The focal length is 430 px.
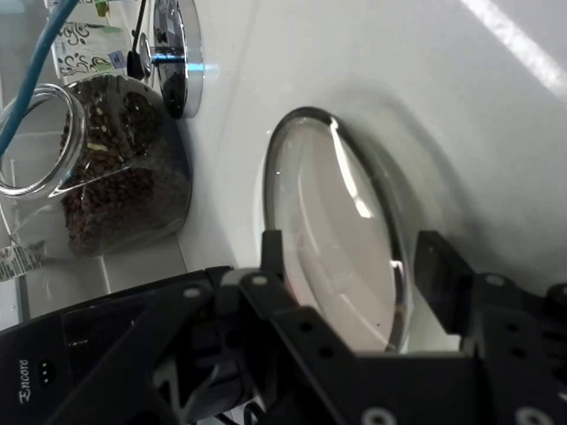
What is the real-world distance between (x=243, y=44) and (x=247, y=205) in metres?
0.124

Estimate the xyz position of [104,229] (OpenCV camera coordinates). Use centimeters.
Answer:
(-20.7, 2.0, 49.6)

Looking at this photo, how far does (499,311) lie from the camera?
0.106 meters

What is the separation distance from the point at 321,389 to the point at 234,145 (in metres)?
0.300

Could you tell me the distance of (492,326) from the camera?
99 millimetres

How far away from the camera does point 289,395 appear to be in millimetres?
84

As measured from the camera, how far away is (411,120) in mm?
178

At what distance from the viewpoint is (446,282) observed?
155 mm

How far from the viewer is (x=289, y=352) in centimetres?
8.8

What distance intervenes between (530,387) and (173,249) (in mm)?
568

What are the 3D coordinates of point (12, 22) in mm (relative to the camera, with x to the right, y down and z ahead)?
(-528, -370, 830)

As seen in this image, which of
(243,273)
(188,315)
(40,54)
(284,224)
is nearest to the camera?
(188,315)

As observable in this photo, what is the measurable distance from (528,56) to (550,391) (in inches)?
3.93

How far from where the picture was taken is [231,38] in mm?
328

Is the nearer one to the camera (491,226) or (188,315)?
(188,315)

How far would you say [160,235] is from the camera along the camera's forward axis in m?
0.578

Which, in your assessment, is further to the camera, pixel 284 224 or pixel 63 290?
pixel 63 290
